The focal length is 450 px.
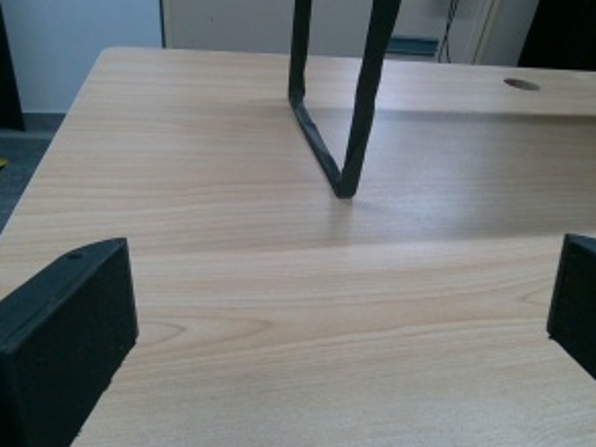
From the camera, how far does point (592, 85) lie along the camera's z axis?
26.66 inches

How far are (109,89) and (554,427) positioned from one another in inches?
17.08

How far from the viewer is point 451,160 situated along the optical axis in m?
0.375

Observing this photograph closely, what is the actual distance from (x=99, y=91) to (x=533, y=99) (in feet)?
1.676

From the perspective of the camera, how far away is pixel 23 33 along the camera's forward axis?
55.73 inches

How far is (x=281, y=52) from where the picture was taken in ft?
5.403

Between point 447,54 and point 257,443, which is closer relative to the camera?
point 257,443

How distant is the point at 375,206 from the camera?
299 mm

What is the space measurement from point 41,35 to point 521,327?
167.3cm

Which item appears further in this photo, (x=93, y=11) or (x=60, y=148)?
(x=93, y=11)

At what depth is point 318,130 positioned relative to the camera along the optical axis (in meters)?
0.382

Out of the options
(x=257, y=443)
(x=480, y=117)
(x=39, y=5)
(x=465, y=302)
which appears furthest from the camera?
(x=39, y=5)

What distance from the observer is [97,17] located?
4.714ft

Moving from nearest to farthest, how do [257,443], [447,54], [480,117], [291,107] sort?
[257,443], [291,107], [480,117], [447,54]

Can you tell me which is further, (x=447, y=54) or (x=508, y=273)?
(x=447, y=54)

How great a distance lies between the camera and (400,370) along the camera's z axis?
188mm

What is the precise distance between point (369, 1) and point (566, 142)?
4.477 ft

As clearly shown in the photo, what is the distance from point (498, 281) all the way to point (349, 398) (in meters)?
0.121

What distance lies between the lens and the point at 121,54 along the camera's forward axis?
20.75 inches

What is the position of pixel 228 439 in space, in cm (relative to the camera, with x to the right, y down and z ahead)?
(-2.4, 7.6, 15.4)

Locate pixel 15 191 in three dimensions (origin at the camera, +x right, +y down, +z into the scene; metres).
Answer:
(-0.869, -0.098, 1.354)

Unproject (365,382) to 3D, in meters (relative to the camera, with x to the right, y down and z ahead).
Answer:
(0.028, 0.065, 0.181)

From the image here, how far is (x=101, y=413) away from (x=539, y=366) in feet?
0.601
